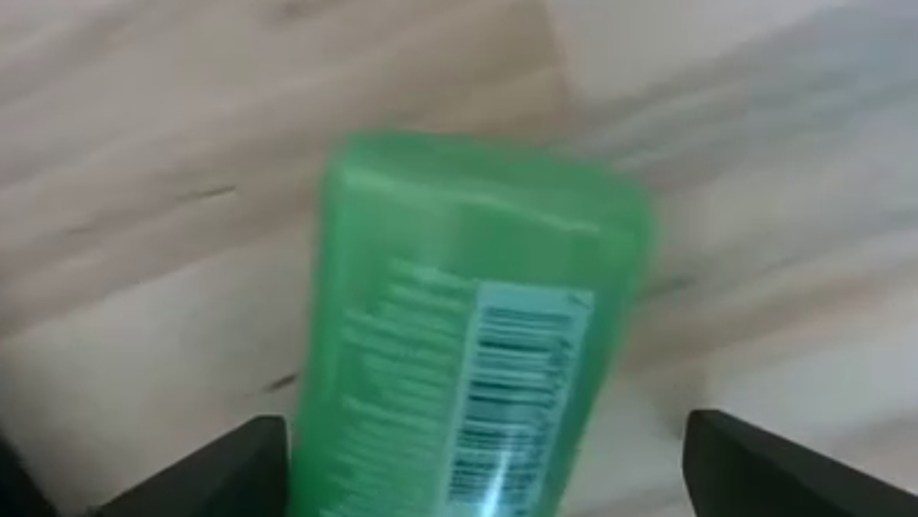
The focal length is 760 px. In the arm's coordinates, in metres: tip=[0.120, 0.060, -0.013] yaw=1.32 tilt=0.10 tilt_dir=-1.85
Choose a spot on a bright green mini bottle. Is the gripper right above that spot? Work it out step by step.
Bright green mini bottle: pixel (457, 420)
Spot straight below the gripper: (496, 430)
Error right in the picture ~ -0.004 m
Error up in the picture ~ 0.012 m
Picture right, in the arm's axes = (cos(yaw), sin(yaw)) = (cos(1.32), sin(1.32)) = (0.248, 0.969)
Picture up, in the arm's axes = (-sin(yaw), cos(yaw)) = (-0.969, 0.248)
Move = error right * picture right + error up * picture up = -0.004 * (0.248, 0.969) + 0.012 * (-0.969, 0.248) = (-0.013, -0.001) m
New position = tip + move = (0.120, 0.060) + (-0.013, -0.001) = (0.107, 0.059) m
Length of the move = sqrt((-0.013)**2 + (-0.001)**2) = 0.013 m
Lined up (within 0.02 m)? 0.013 < 0.02, so yes
